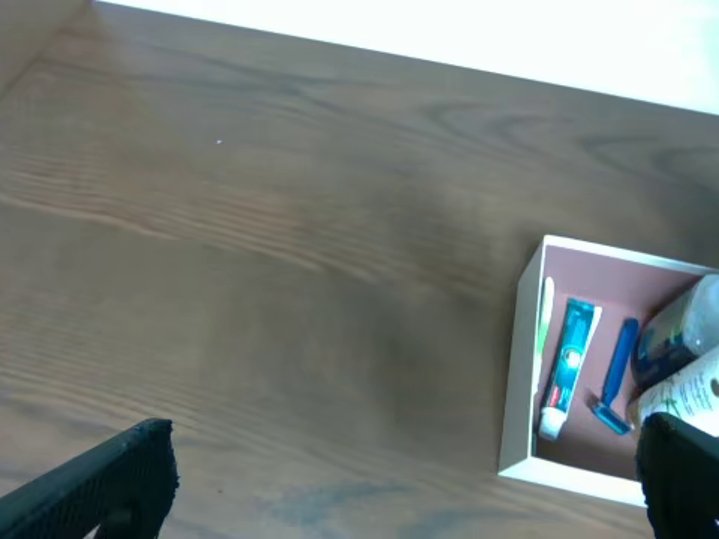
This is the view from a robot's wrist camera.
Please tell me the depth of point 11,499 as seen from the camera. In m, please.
I'd say 0.069 metres.
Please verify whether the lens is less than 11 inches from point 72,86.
No.
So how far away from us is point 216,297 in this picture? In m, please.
It's about 0.492 metres away.
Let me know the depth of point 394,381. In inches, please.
It's 17.6 inches away.
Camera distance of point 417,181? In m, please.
0.558 metres from the camera.
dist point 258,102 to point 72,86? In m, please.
The distance is about 0.238 metres.
